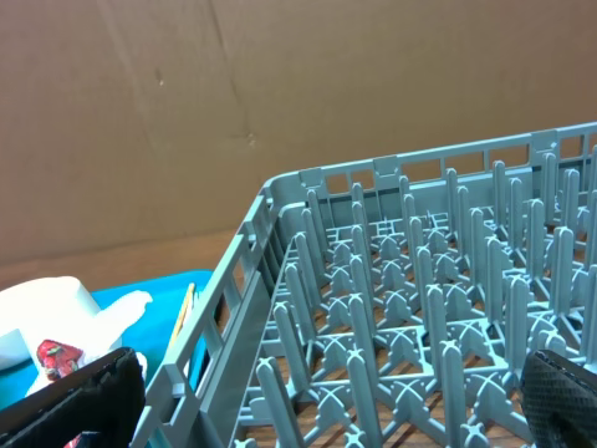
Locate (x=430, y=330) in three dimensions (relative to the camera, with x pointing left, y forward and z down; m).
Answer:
(-0.092, 0.271, 0.073)

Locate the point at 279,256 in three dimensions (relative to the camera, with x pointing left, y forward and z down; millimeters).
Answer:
(21, 471, 38)

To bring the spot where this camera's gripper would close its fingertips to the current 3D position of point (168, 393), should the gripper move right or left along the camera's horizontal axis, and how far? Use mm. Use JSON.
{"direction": "left", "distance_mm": 83}

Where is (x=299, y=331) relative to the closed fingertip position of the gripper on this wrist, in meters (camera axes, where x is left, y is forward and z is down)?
(0.006, 0.268, 0.062)

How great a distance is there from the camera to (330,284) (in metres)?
0.452

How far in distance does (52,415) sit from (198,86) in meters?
0.563

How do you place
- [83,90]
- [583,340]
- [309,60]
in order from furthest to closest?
[83,90]
[309,60]
[583,340]

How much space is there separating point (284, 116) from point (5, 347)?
42.5 centimetres

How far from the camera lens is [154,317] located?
0.470m

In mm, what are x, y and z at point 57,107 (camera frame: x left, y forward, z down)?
(348, 613, -169)

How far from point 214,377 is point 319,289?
0.506ft

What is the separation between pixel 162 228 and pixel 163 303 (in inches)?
8.61

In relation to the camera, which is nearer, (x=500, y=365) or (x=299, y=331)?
(x=500, y=365)

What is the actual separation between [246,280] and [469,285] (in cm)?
21.5

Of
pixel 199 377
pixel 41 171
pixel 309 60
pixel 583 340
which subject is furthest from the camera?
pixel 41 171

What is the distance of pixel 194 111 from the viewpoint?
592 millimetres

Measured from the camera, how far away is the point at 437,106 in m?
0.550

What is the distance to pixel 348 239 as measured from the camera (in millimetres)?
491

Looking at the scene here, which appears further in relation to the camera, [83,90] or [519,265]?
[83,90]

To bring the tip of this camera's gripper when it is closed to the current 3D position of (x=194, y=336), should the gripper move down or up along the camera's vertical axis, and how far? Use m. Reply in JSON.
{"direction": "down", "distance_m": 0.038}

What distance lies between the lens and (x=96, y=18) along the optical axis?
556 mm

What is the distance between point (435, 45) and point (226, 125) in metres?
0.309

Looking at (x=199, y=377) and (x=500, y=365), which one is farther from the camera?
(x=199, y=377)

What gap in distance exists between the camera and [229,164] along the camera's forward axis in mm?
620

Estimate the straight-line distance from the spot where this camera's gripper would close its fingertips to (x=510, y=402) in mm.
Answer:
206

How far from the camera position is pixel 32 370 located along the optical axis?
44.6cm

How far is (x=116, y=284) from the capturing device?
588mm
